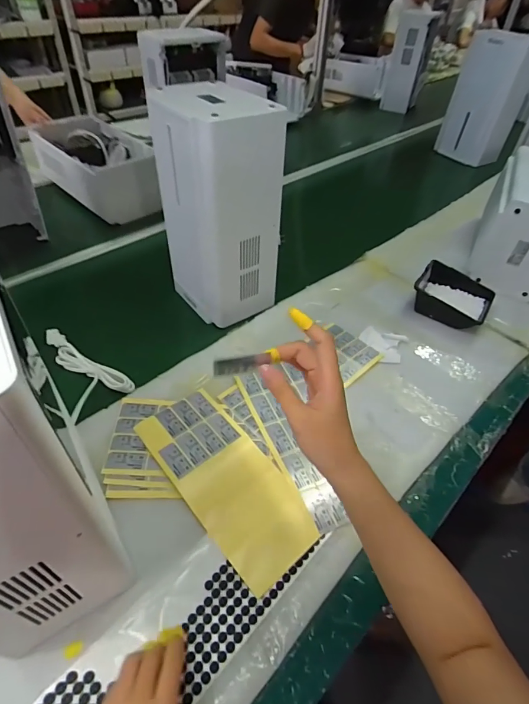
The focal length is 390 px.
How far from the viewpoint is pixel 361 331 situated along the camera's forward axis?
2.451 ft

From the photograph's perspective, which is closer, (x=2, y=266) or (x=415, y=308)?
(x=415, y=308)

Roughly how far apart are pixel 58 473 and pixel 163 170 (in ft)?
1.738

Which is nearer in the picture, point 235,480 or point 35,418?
point 35,418

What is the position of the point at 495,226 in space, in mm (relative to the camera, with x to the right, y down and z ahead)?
(465, -254, 789)

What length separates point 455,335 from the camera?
0.731 meters

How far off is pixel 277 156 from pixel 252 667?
64.4 centimetres

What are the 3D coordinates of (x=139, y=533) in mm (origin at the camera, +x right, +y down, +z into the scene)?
(-150, 219, 472)

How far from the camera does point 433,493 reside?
1.769ft

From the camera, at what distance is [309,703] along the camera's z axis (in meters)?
0.378

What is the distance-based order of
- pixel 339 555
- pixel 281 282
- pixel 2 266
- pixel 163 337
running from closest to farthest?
1. pixel 339 555
2. pixel 163 337
3. pixel 2 266
4. pixel 281 282

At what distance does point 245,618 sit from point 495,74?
5.238ft

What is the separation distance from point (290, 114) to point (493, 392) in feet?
4.748

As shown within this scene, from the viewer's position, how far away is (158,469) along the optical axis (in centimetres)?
52.2

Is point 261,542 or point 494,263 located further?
point 494,263

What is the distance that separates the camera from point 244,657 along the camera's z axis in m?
0.396

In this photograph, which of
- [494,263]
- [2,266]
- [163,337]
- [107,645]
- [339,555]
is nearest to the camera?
[107,645]

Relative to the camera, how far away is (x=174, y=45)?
3.221 ft

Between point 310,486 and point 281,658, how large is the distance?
0.184 metres

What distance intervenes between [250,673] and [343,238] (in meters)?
2.008

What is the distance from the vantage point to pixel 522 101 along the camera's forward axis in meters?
1.310

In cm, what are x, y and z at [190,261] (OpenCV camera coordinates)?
(-13.2, -16.1, 69.6)

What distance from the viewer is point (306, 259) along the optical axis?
2.364 m
